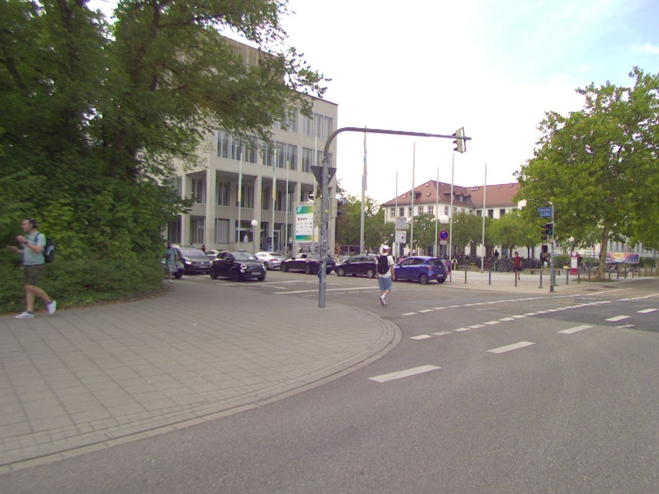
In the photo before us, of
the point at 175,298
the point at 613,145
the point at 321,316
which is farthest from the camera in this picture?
the point at 613,145

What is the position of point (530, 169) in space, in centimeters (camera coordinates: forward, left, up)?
(2770, -1192, 445)

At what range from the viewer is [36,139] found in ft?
56.2

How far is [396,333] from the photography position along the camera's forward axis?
9.47 meters

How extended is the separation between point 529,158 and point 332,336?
25.1 m

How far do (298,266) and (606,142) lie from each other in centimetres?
2146

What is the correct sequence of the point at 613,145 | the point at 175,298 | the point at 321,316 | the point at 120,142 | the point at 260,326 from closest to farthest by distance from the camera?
the point at 260,326 < the point at 321,316 < the point at 175,298 < the point at 120,142 < the point at 613,145

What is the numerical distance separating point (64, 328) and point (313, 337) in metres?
4.17

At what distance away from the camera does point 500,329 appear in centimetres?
999

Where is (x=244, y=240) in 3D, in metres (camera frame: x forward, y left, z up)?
(54.43, 9.28, 0.60)

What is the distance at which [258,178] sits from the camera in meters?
52.8

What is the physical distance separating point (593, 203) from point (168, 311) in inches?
897

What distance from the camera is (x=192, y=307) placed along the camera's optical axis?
12.3 metres

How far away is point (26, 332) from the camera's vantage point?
8.08 metres

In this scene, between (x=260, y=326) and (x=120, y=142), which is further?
(x=120, y=142)

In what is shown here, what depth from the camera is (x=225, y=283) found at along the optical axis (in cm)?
2327

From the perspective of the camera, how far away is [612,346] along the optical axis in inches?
311

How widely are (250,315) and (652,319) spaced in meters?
9.77

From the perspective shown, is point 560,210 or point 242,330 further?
point 560,210

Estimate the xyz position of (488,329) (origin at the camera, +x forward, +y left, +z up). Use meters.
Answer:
(10.03, -3.43, -1.70)

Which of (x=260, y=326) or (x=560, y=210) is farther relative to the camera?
(x=560, y=210)

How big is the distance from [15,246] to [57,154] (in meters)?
9.32

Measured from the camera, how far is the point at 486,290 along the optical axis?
20618 mm
